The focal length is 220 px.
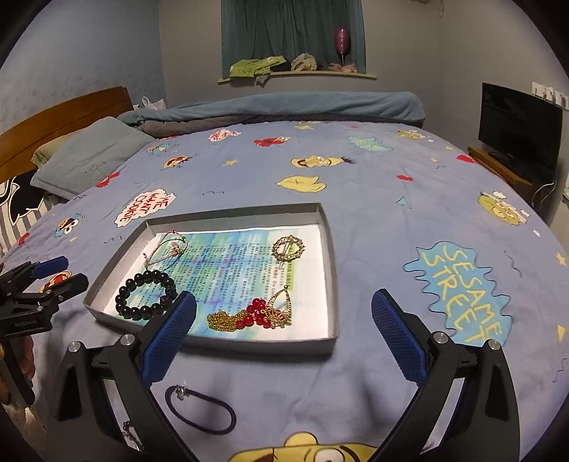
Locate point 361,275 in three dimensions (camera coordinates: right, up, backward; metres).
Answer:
(0.087, -0.046, -0.222)

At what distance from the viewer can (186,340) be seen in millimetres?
161

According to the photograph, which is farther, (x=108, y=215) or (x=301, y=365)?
(x=108, y=215)

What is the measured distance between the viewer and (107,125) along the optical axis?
33.32 inches

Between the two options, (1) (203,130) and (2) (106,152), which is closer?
(2) (106,152)

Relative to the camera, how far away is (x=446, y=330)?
0.154m

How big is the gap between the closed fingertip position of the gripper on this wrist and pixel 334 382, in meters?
0.086

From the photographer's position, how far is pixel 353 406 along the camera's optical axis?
0.115 meters

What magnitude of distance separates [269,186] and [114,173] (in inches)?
26.74

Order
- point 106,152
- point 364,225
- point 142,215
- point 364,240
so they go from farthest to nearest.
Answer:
point 106,152 > point 142,215 > point 364,225 > point 364,240

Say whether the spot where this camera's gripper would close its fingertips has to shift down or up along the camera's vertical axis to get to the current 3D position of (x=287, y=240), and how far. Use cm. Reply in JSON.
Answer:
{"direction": "up", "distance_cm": 2.7}

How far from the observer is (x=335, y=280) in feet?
0.598

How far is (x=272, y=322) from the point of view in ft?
0.626

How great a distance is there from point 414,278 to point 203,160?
650 mm

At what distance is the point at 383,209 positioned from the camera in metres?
0.322

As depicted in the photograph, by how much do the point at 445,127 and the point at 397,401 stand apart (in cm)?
233.9

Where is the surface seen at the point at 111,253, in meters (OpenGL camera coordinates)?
(-0.308, -0.037, -0.307)

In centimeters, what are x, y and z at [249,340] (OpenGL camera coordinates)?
(-2.3, -7.9, -14.5)

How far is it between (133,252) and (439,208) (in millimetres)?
516

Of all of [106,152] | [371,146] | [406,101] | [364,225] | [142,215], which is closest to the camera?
[364,225]

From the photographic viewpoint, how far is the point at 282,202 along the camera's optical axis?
0.368 metres

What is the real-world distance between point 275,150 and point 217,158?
18.1cm

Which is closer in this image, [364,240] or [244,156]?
[364,240]

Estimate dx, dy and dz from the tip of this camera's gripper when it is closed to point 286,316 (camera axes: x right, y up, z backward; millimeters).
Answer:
(4, -41, -66)

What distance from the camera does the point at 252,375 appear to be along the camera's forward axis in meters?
0.149

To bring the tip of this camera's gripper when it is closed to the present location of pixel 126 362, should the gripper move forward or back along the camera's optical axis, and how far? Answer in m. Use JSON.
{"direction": "back", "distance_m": 0.081}

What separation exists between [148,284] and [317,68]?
2536 mm
